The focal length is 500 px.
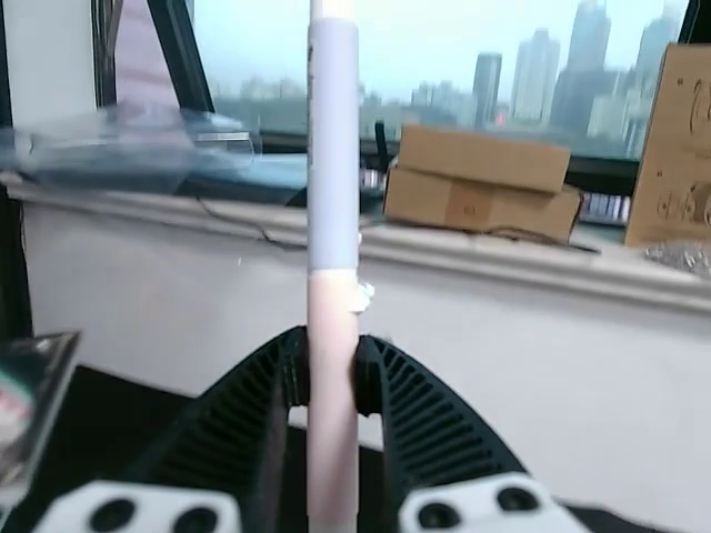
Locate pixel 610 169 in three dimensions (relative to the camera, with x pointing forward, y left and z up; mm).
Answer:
(662, -338, 118)

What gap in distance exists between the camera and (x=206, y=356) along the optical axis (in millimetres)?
687

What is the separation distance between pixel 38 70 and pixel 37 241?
0.810ft

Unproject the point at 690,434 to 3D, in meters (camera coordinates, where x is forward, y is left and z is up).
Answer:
(0.492, -0.331, -0.172)

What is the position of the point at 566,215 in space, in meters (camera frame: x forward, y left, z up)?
(0.498, -0.211, 0.043)

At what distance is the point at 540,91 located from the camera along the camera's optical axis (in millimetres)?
701

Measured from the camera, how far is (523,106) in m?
0.713

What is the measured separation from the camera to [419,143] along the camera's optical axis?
0.500 metres

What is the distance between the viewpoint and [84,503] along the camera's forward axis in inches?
2.83

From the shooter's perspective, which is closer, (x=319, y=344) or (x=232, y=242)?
(x=319, y=344)

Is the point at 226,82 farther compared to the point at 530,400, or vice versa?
the point at 226,82

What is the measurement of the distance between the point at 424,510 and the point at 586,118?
2.384ft

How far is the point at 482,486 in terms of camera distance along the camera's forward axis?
0.079 meters

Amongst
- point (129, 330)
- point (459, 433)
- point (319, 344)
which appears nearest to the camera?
point (459, 433)

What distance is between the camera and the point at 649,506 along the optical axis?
51.7 cm

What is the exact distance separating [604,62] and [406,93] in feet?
0.879

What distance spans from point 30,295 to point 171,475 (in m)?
0.844

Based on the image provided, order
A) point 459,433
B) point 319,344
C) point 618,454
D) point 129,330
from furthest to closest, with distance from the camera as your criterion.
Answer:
point 129,330 > point 618,454 > point 319,344 > point 459,433

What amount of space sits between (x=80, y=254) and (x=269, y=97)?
0.367 meters

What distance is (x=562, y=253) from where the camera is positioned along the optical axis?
49.3 cm

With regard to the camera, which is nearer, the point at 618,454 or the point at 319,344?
the point at 319,344

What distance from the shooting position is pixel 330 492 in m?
0.132

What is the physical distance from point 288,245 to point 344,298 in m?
0.476
